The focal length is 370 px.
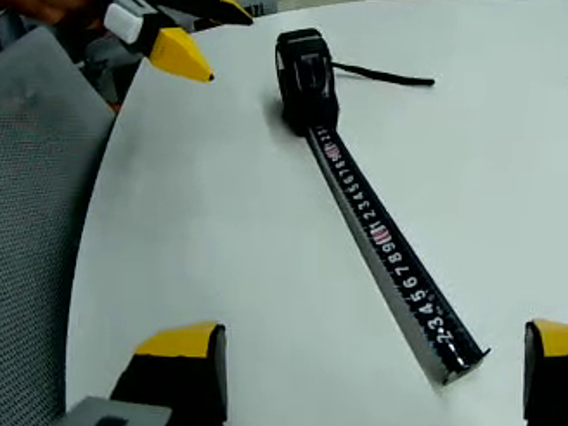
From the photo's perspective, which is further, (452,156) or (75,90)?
(75,90)

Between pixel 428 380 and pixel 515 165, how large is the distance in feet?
0.645

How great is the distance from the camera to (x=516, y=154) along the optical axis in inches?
10.49

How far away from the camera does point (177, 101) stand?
1.405ft

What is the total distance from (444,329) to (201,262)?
0.162 m

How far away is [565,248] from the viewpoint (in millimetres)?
196

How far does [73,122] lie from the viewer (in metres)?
0.373

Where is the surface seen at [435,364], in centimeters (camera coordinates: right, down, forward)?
(7.4, 8.3, 17.1)

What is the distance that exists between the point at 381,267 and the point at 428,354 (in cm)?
6.2

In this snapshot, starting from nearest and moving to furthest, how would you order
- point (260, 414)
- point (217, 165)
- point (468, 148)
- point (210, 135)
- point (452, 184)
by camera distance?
point (260, 414), point (452, 184), point (468, 148), point (217, 165), point (210, 135)

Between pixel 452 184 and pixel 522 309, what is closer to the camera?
pixel 522 309

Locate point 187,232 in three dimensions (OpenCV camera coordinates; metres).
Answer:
(-0.073, 0.016, 0.273)

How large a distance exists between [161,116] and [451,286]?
1.161 ft

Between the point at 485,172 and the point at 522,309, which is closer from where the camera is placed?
the point at 522,309

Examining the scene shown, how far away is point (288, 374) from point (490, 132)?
0.889 ft

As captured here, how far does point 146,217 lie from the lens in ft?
0.959

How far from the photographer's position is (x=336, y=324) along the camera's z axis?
0.203 metres

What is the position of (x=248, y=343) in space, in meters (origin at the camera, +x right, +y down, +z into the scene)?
(-0.024, 0.076, 0.205)

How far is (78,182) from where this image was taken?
358 millimetres

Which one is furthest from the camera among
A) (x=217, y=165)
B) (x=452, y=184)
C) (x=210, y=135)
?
(x=210, y=135)

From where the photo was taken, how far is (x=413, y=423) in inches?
6.10

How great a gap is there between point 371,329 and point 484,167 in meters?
0.168

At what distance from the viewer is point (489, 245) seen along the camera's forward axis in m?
0.216
